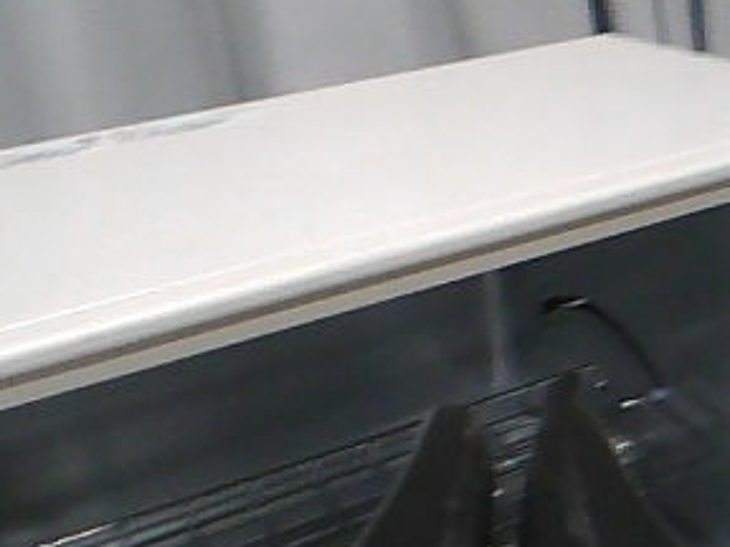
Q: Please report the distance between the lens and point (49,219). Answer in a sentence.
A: From the lens, point (49,219) is about 0.402 m away.
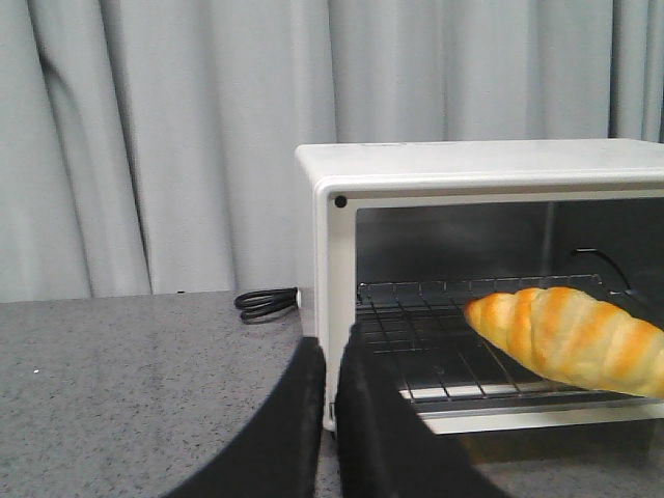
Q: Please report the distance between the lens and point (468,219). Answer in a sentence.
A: From the lens, point (468,219) is about 0.551 m away.
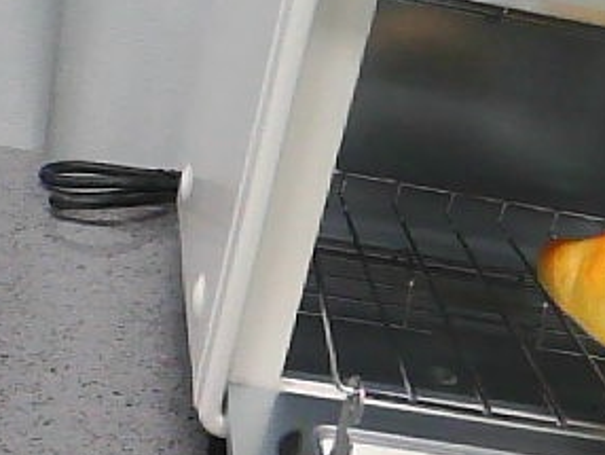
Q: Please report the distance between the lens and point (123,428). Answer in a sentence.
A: From the lens, point (123,428) is about 0.382 m away.
